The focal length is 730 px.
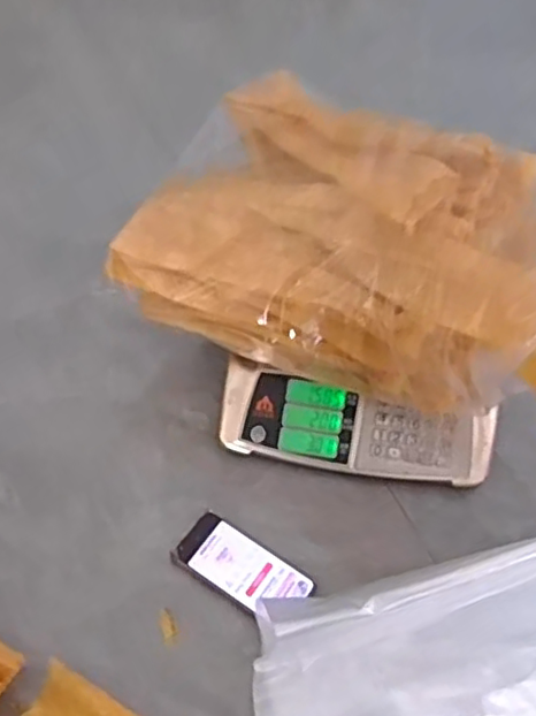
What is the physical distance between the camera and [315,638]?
0.76 metres

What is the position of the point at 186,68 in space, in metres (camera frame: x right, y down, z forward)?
(-0.135, -0.443, 1.284)

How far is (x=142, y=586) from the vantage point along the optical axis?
789mm

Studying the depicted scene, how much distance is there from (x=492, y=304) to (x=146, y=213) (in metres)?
0.39

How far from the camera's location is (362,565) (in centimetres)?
85.4

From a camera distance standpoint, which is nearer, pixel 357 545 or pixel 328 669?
pixel 328 669

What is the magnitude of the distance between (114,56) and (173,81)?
9.6 centimetres

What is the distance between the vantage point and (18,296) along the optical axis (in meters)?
0.97

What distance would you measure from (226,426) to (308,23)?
2.745 ft

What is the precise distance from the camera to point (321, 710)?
2.367 ft

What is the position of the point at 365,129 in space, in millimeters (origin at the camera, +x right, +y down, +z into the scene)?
(97, -220, 814)

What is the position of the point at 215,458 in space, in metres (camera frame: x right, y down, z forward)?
(-0.065, 0.129, 0.882)

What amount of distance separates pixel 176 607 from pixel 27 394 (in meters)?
0.33

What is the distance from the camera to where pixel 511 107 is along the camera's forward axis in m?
1.30

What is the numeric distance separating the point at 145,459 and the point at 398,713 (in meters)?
0.41

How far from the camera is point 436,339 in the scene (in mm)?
712

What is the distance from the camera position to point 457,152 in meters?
0.76

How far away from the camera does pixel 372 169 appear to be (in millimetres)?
767

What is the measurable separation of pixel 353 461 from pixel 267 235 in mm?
284
